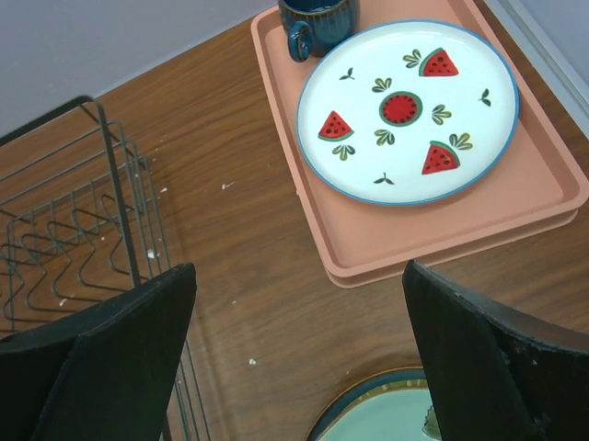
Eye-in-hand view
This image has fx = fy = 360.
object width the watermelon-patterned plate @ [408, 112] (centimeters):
21
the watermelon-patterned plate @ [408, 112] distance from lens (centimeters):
36
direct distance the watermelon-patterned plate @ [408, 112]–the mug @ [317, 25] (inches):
5
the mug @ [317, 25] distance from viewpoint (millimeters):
363
